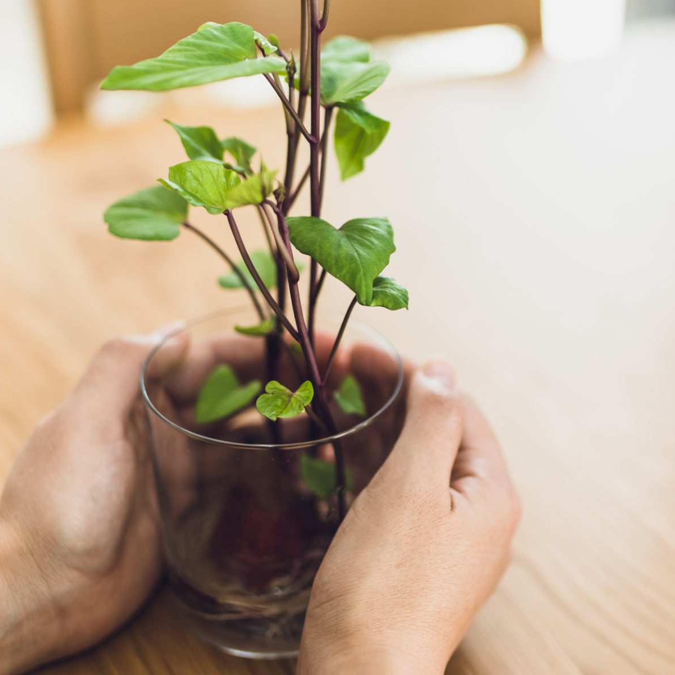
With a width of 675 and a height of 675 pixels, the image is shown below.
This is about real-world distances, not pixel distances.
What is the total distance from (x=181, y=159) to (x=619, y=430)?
0.51 metres

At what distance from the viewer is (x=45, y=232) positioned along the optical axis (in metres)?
0.92

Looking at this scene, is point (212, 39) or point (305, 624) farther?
point (305, 624)

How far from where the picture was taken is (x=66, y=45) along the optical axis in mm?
1110

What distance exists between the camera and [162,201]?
20.3 inches

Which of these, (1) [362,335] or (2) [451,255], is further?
(2) [451,255]

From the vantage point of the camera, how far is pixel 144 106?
308cm

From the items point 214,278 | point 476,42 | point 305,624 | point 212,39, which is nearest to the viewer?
point 212,39

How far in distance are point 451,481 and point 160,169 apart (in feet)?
1.80

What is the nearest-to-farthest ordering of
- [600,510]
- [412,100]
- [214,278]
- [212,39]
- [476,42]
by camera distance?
[212,39] < [600,510] < [214,278] < [412,100] < [476,42]

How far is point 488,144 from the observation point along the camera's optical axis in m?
1.04

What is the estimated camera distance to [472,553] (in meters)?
0.51

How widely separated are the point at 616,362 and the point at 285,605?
0.33m

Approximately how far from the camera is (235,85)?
3.10 meters

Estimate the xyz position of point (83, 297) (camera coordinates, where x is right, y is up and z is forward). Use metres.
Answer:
(-0.19, 0.03, 0.83)

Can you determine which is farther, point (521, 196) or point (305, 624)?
point (521, 196)

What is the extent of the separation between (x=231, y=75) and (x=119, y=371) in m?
0.23

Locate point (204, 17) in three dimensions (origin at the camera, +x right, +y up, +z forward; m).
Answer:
(-0.14, 0.33, 1.14)

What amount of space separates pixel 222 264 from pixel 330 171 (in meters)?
0.19

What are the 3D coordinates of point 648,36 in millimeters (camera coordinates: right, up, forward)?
(343, 332, 1219)

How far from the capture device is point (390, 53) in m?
3.10

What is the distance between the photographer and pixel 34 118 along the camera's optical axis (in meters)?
3.24

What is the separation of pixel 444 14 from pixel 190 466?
33.9 inches
